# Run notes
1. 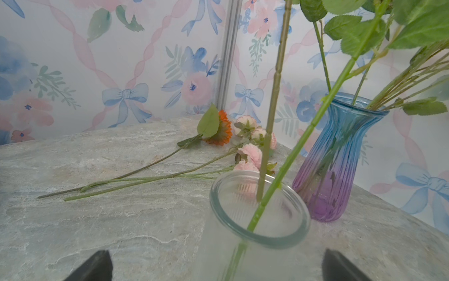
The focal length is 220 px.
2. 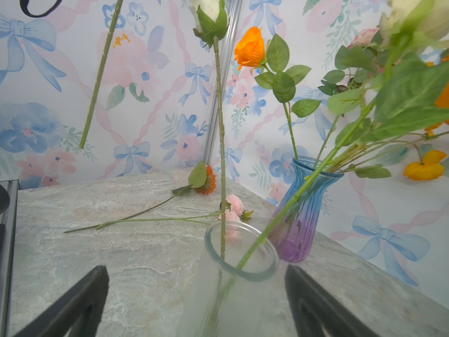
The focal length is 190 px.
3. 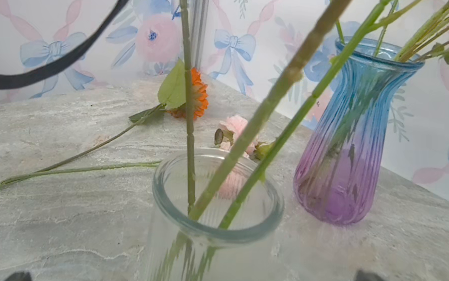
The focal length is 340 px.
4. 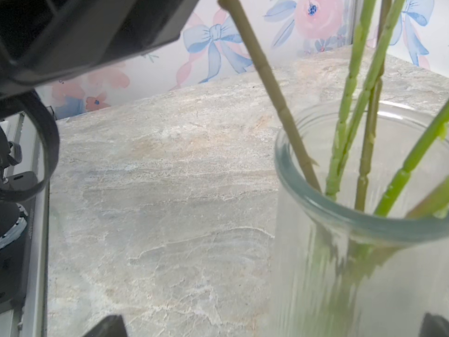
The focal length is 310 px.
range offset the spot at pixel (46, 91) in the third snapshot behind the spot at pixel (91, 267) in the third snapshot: 34.1 centimetres
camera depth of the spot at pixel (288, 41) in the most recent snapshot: 74.2 centimetres
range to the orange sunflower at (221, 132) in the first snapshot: 63.2 centimetres
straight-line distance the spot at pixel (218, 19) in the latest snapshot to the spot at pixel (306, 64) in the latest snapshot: 20.9 centimetres
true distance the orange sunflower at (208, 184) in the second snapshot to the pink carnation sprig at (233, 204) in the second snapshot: 13.7 centimetres
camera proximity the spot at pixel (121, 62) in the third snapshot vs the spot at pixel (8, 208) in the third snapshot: The spot at pixel (8, 208) in the third snapshot
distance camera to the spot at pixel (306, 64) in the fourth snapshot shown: 67.6 centimetres
